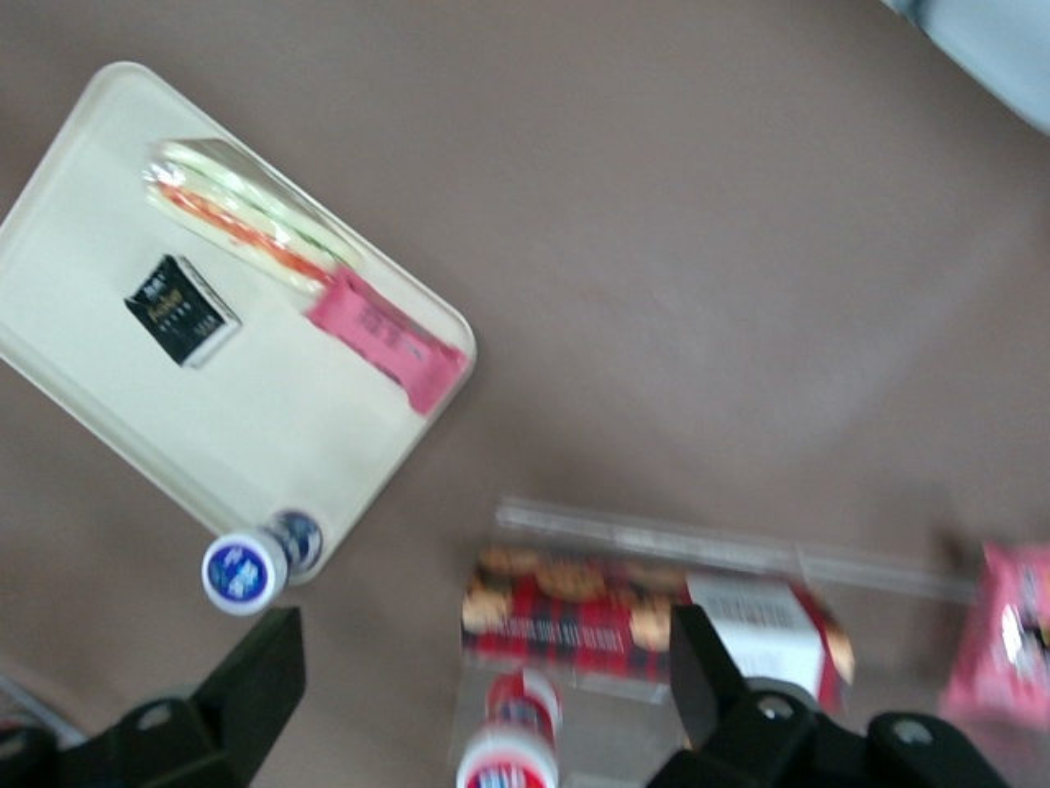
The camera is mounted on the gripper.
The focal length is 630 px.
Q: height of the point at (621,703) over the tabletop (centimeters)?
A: 2.5
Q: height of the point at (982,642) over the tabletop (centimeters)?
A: 5.9
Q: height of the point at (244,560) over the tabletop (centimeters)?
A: 8.2
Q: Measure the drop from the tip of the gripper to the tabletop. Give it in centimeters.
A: 33.8
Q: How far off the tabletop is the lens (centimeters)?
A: 48.7
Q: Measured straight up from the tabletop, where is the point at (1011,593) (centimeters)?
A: 6.3
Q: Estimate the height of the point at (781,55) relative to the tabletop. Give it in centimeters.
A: 0.0
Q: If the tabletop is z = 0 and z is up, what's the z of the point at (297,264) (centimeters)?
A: 2.1
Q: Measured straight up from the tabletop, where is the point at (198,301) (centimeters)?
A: 2.4
